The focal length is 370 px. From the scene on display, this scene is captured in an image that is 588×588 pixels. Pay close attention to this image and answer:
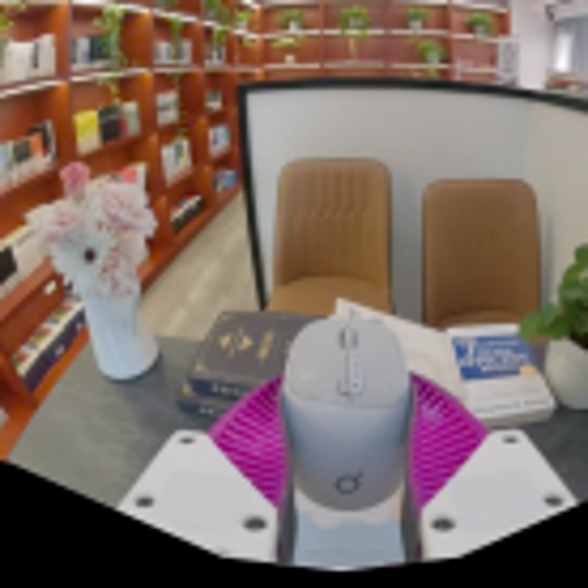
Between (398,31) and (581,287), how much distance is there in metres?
4.57

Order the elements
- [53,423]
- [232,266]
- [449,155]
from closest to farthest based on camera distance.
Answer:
[53,423]
[449,155]
[232,266]

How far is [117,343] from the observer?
583 millimetres

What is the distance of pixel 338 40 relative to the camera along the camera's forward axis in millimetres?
3804

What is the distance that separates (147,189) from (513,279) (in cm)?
237.4

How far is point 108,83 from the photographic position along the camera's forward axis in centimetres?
178.5

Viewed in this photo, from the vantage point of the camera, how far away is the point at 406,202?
139.6cm

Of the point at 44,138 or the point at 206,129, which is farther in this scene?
the point at 206,129

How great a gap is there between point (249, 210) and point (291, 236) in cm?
30.5

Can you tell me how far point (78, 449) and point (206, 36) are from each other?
358.0 centimetres

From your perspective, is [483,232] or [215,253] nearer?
[483,232]

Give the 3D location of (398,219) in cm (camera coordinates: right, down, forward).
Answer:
(41.9, -29.6, 143.9)

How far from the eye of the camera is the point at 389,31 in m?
3.59

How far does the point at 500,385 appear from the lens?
49.1 cm

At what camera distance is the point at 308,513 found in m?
0.40

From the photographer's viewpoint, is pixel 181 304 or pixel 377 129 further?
pixel 181 304

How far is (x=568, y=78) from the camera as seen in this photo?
773 millimetres

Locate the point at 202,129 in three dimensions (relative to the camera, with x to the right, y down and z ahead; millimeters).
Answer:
(-847, -1406, 3003)

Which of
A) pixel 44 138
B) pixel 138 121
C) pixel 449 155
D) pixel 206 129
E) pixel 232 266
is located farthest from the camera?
pixel 206 129

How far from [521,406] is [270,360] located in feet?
1.23

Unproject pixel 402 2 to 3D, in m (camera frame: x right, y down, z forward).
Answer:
(1.233, -3.498, 3.347)

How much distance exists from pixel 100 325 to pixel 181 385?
16.8cm

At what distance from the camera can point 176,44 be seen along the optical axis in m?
2.36
